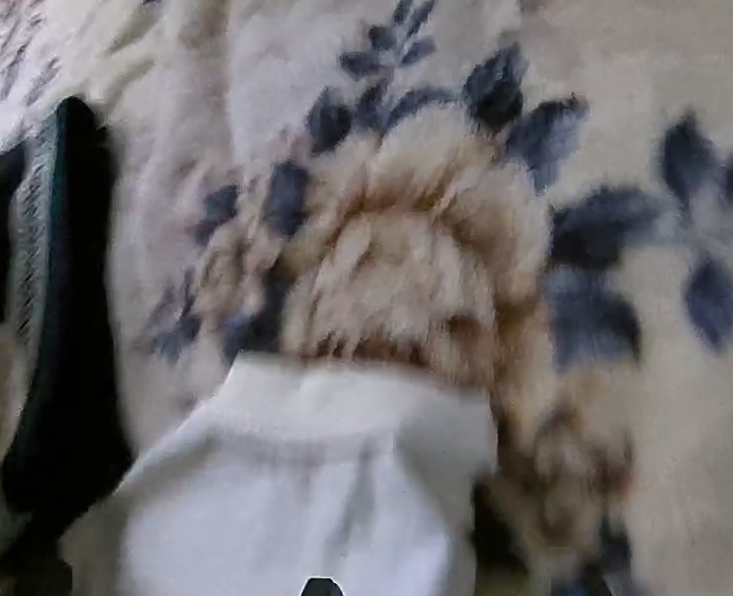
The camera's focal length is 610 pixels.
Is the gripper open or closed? Can't tell; only a small dark tip shows.
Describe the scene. A blurry close view shows a pale, soft-looking fabric with a large brown flower and dark blue-grey leaves. A white cloth item, like a garment, lies at the bottom. On the left is a dark item with a grey strip along it.
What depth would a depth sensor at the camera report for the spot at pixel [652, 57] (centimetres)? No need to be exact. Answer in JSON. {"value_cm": 17}
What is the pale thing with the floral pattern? A blanket or similar fabric.
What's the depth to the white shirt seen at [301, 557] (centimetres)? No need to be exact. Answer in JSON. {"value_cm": 20}
